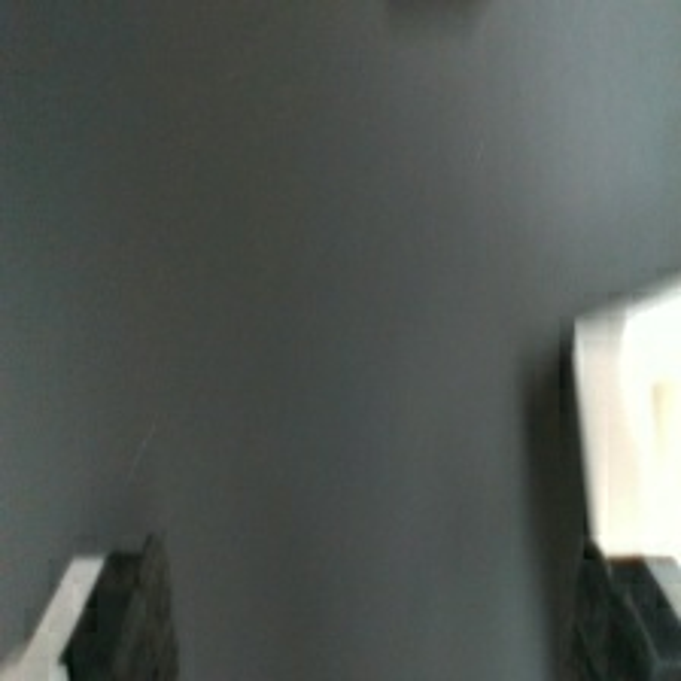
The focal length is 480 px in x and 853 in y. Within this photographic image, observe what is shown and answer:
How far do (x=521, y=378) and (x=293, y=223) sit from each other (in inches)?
3.30

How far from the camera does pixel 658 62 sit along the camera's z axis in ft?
0.550

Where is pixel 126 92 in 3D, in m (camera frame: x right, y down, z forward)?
(-0.076, -0.047, 0.167)

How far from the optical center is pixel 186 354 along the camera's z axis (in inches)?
6.48

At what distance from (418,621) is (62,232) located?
142mm

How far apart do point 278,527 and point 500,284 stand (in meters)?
0.089

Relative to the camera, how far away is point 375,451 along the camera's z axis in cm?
16.4

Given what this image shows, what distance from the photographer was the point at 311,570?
0.534 feet

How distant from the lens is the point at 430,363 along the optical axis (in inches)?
6.49

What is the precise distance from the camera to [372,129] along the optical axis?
16.7 cm

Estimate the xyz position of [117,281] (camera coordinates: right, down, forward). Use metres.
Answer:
(-0.078, -0.010, 0.165)

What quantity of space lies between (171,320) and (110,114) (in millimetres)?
46

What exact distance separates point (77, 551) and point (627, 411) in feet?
0.618

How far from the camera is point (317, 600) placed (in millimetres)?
162

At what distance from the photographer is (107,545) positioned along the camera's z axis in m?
0.163

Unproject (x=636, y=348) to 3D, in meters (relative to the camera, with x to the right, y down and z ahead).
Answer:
(0.100, 0.002, 0.165)

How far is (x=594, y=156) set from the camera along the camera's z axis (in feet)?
0.547

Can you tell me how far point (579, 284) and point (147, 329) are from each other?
0.148m
